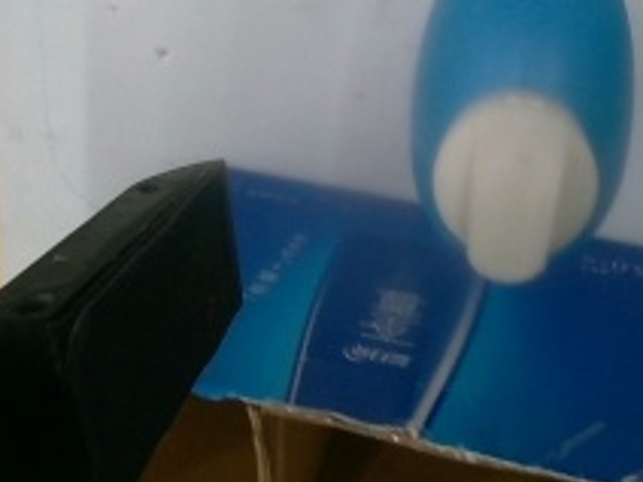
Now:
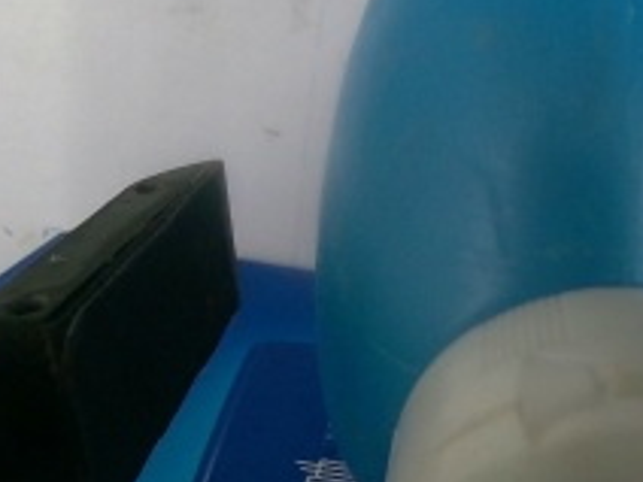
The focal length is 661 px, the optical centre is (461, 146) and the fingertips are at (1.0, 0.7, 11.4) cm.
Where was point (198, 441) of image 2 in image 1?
[305, 296]
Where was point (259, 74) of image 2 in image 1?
[352, 53]
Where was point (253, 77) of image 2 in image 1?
[348, 55]
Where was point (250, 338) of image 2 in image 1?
[338, 233]
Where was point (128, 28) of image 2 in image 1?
[266, 20]
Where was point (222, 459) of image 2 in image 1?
[324, 305]
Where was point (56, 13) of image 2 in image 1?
[217, 9]
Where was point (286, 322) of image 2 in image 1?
[364, 225]
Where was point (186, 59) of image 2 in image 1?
[303, 42]
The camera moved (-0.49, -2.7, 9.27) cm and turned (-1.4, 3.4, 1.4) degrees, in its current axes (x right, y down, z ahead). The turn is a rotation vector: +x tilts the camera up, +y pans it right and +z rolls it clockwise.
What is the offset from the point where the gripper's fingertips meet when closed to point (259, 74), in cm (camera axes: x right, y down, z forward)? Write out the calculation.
Match in image 1: (352, 53)
Lens distortion: small
With the camera's turn undone = (352, 53) rotated by (1.4, -3.4, -1.4) degrees = (308, 38)
Shift in x = 308 - 259 = 49 px
Pixels from centre = 308 - 461 = -153 px
Depth = (focal length * move right - pixels from centre * move ahead) / shift = (661 * (-0.49) - (-153) * 9.27) / 49 = (-323.89 - (-1418.31)) / 49 = 1094.42 / 49 = 22.3 cm
Right of the camera = (x - centre x) * depth / focal length = (259 - 461) * 22.3 / 661 = -6.8 cm
Down from the camera = (y - centre y) * depth / focal length = (74 - 146) * 22.3 / 661 = -2.4 cm
From the fingertips = (right, down, depth) - fingertips = (-6.8, -2.4, 22.3) - (1.0, 0.7, 11.4) = (-7.8, -3.1, 10.9) cm
Between the fingers? no
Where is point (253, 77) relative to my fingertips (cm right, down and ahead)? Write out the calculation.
Match in image 1: (348, 55)
Lens distortion: small
With the camera's turn undone = (348, 55) rotated by (1.4, -3.4, -1.4) degrees = (304, 41)
Shift in x = 304 - 253 = 51 px
Pixels from centre = 304 - 461 = -157 px
Depth = (focal length * move right - pixels from centre * move ahead) / shift = (661 * (-0.49) - (-157) * 9.27) / 51 = (-323.89 - (-1455.39)) / 51 = 1131.5 / 51 = 22.2 cm
Right of the camera = (x - centre x) * depth / focal length = (253 - 461) * 22.2 / 661 = -7.0 cm
Down from the camera = (y - centre y) * depth / focal length = (77 - 146) * 22.2 / 661 = -2.3 cm
From the fingertips = (right, down, depth) - fingertips = (-7.0, -2.3, 22.2) - (1.0, 0.7, 11.4) = (-8.0, -3.0, 10.8) cm
Between the fingers? no
